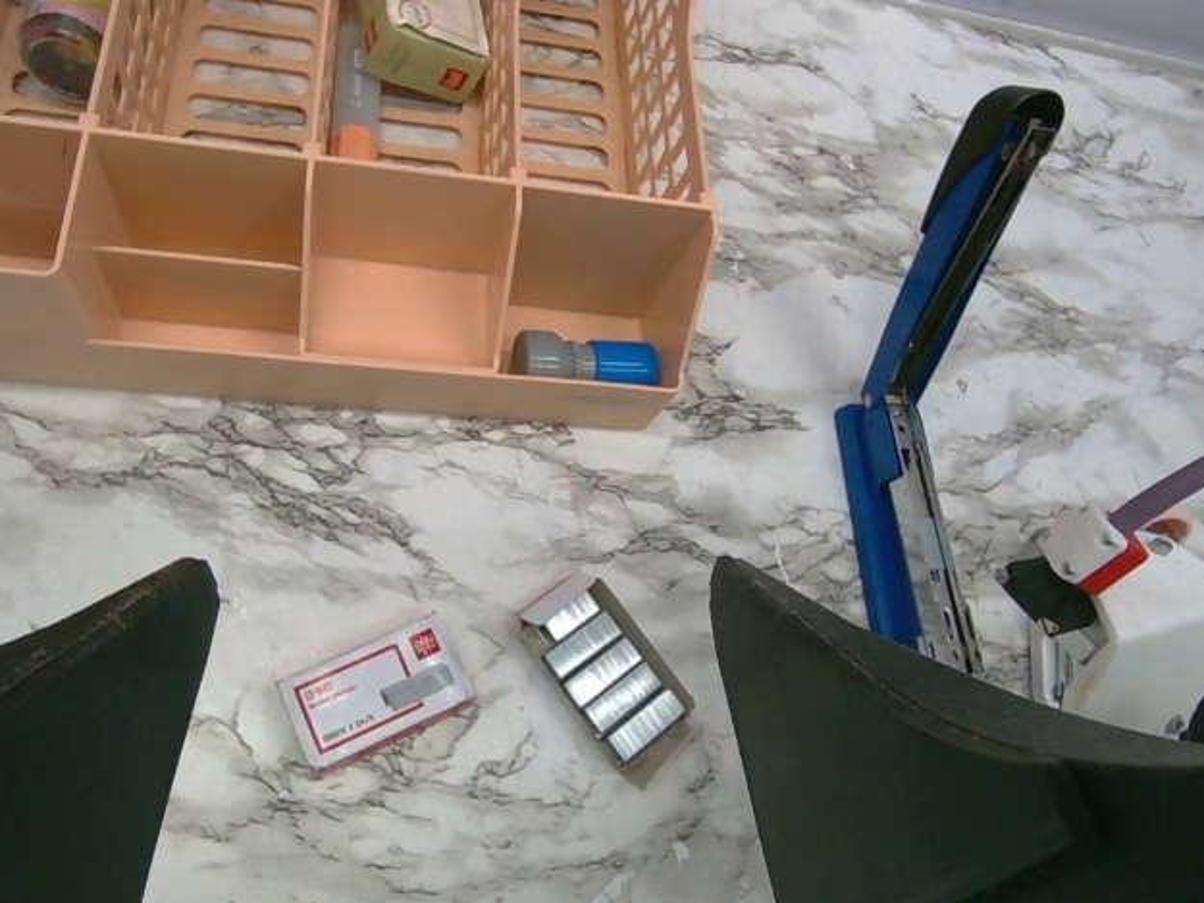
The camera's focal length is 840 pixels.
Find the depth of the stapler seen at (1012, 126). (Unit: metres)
The stapler seen at (1012, 126) sits about 0.323 m away.

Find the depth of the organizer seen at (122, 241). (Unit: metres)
The organizer seen at (122, 241) sits about 0.345 m away.

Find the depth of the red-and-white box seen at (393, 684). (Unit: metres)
The red-and-white box seen at (393, 684) sits about 0.322 m away.

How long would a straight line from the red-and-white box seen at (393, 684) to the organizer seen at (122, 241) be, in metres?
Roughly 0.213 m.

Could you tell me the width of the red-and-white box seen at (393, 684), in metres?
About 0.037 m across.

